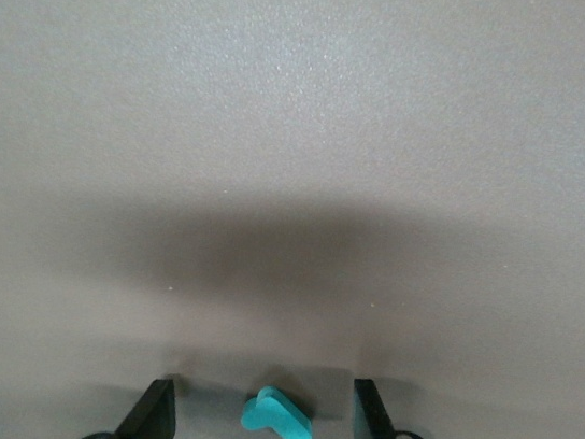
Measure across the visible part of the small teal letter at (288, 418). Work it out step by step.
True span ≈ 2.6 cm
Endpoints: (246, 402), (312, 428)
Span in the image = √((312 − 246)² + (428 − 402)²) = 71 px
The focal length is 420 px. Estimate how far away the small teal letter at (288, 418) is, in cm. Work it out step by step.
Distance = focal length × true span / span in the image = 420 × 2.6 / 71 = 15.4 cm
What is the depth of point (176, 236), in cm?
14.3
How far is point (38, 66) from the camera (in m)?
0.132
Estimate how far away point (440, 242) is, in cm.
14.3
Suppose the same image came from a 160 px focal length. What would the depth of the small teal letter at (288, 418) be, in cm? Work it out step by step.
Distance = focal length × true span / span in the image = 160 × 2.6 / 71 = 5.9 cm
